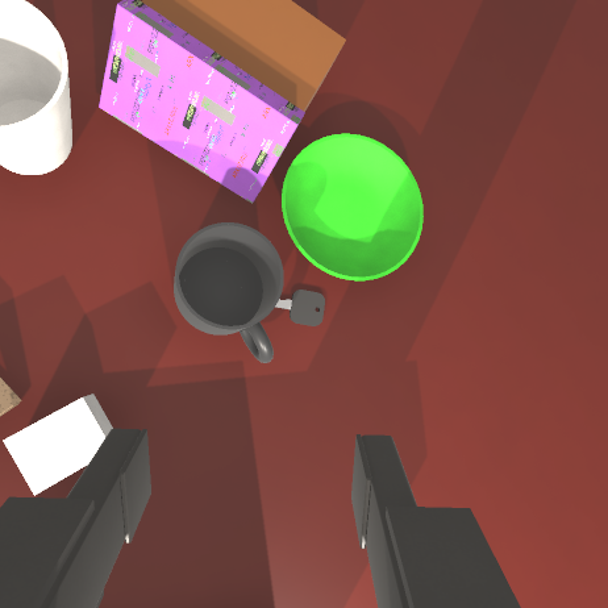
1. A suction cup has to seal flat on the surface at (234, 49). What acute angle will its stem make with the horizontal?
90 degrees.
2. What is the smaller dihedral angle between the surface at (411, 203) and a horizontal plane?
52 degrees.
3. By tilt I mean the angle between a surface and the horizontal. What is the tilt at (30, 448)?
0 degrees.
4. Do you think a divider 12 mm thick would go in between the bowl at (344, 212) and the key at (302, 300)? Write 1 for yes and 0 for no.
1
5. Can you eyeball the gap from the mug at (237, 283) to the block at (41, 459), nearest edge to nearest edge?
83 mm.
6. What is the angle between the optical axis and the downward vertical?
18 degrees.
